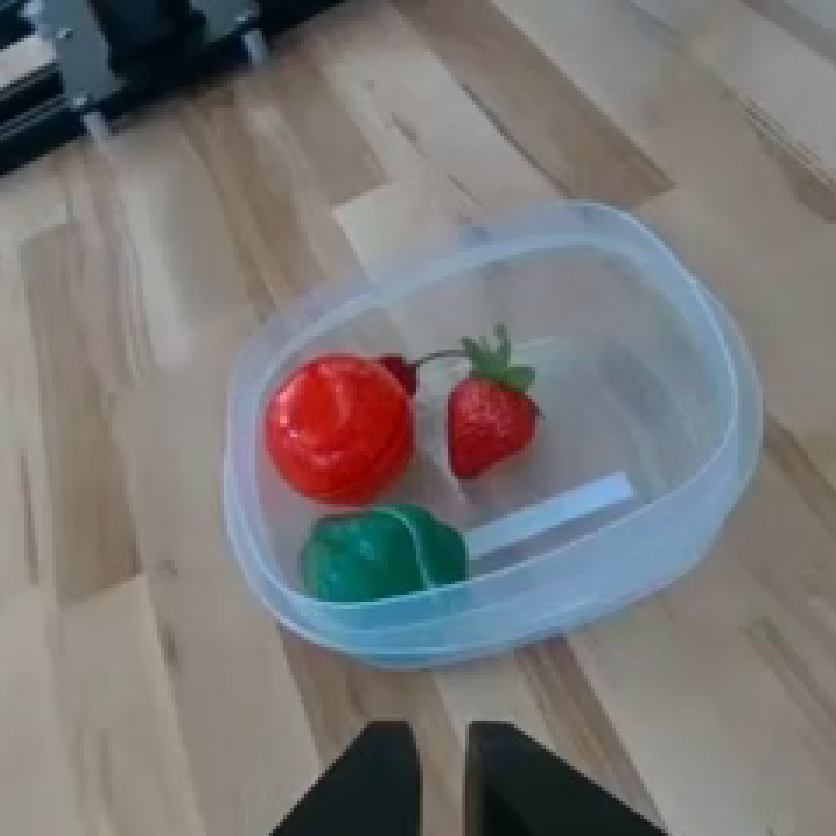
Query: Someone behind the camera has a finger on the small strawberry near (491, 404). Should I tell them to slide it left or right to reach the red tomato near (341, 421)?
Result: left
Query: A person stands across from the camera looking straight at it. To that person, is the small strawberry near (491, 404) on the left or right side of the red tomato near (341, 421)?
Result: left
